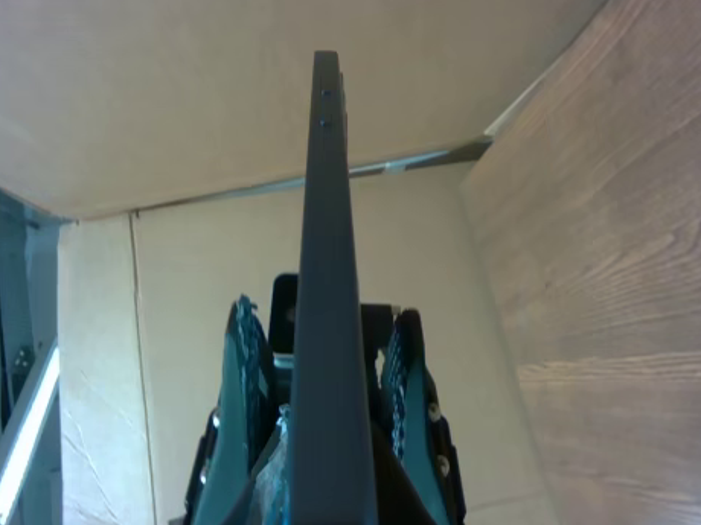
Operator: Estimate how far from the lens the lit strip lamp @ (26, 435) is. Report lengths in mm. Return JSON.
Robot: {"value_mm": 2143}
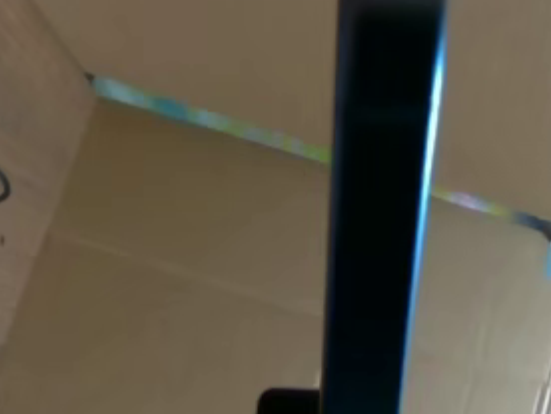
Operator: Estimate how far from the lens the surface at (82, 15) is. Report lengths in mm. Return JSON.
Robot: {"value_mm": 728}
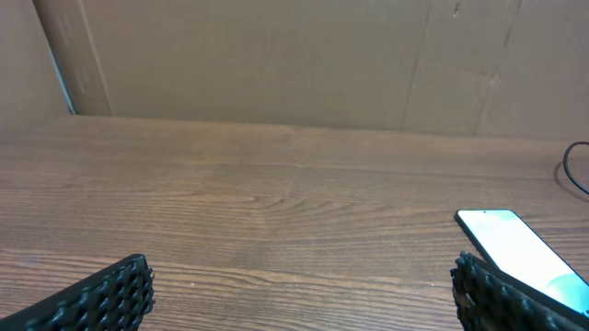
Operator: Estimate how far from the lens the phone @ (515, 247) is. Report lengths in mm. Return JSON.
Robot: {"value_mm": 323}
